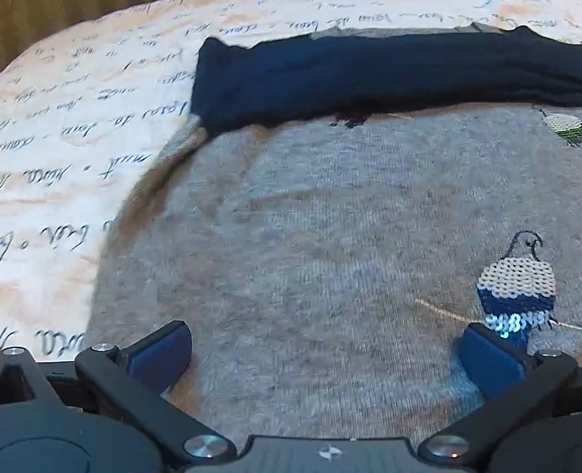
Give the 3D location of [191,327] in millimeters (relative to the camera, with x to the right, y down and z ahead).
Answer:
(-38, 34, 152)

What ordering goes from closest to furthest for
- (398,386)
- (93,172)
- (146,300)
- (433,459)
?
(433,459) → (398,386) → (146,300) → (93,172)

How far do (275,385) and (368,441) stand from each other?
0.243 ft

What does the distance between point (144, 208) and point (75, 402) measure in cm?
13.0

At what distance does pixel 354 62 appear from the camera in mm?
290

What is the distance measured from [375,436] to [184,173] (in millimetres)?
167

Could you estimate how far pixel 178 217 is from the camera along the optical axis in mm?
197

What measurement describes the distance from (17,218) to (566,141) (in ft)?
1.157

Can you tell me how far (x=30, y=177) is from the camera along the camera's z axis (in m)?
0.257

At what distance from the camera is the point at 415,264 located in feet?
0.531

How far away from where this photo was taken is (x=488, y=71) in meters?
0.268

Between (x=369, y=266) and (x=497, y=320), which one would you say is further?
(x=369, y=266)

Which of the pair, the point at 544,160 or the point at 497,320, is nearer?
the point at 497,320

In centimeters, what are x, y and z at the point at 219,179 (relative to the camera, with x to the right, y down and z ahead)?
(-3.8, -3.0, 21.7)

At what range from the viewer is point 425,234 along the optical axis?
0.173 m

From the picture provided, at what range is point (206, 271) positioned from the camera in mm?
171

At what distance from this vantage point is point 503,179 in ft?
0.635

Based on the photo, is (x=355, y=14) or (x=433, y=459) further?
(x=355, y=14)

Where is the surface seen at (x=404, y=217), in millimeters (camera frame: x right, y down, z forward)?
(52, -9, 182)

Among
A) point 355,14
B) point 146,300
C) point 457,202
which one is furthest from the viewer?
point 355,14

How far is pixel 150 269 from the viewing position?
17.5 cm

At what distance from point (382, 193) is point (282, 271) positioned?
0.214 ft

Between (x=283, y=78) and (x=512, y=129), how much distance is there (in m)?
0.163
